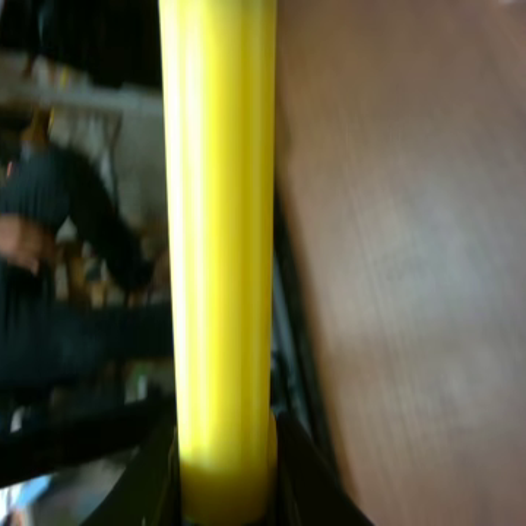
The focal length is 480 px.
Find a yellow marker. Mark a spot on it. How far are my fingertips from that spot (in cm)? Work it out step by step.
Where the fingertips would meet: at (235, 435), depth: about 9.5 cm
Yellow marker: at (219, 31), depth: about 5.8 cm
Forward = object depth - fingertip depth = 5.8 - 9.5 = -3.7 cm
Right of the fingertips: about -0.2 cm
Down from the fingertips: about -6.3 cm
Distance = sqrt(forward^2 + right^2 + down^2) = sqrt((-3.7)^2 + (-0.2)^2 + (-6.3)^2) = 7.3 cm
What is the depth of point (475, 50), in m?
0.224
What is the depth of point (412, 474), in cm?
25.8
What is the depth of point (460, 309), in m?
0.234
